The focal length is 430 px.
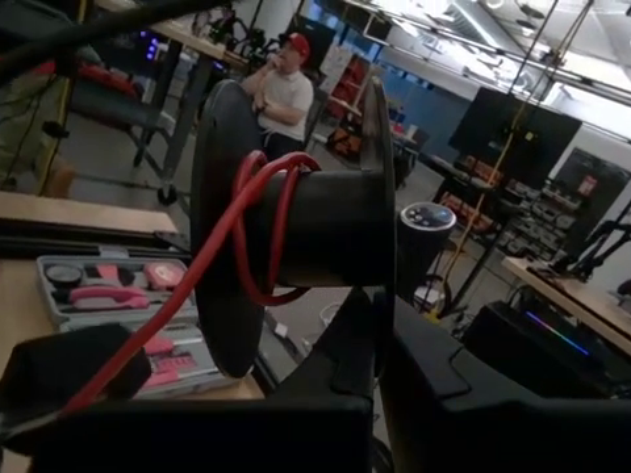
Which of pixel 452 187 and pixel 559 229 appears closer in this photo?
pixel 452 187

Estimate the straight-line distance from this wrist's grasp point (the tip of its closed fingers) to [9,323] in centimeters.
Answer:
52.1

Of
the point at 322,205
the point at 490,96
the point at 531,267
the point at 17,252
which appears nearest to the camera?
the point at 322,205

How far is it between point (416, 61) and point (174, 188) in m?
3.721

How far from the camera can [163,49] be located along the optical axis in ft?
9.183

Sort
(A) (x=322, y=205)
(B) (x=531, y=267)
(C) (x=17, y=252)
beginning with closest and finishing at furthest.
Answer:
(A) (x=322, y=205) < (C) (x=17, y=252) < (B) (x=531, y=267)

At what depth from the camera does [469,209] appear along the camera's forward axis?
262.8cm

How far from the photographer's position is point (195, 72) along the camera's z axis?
2.711m

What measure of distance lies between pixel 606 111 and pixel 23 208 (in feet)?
17.804

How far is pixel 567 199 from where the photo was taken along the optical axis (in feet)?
15.171

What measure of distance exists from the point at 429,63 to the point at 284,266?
5.715 meters

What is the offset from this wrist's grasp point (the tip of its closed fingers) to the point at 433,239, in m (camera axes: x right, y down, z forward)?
(0.249, -0.011, 0.835)

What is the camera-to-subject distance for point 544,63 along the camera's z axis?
4715 mm

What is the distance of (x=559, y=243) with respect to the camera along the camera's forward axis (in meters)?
4.611

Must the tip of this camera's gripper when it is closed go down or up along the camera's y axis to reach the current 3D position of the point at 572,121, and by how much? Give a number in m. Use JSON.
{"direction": "up", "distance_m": 0.617}

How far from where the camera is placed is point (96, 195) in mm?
2469

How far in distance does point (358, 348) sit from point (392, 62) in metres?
5.794

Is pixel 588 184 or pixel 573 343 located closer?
pixel 573 343

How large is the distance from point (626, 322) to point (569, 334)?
0.951 feet

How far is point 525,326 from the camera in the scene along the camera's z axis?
1904 mm

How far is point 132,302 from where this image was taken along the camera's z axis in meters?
0.567

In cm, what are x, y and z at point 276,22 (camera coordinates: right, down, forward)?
(-42.8, -239.3, 479.5)

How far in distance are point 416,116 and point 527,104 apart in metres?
3.249

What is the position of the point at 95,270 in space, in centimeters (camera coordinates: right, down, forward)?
(-30.1, 4.6, 59.5)

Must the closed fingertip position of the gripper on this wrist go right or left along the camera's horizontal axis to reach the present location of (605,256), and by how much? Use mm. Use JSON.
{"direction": "right", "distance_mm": 1788}

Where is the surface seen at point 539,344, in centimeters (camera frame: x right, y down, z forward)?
(96.6, 46.7, 178.5)

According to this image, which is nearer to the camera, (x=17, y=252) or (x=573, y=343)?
(x=17, y=252)
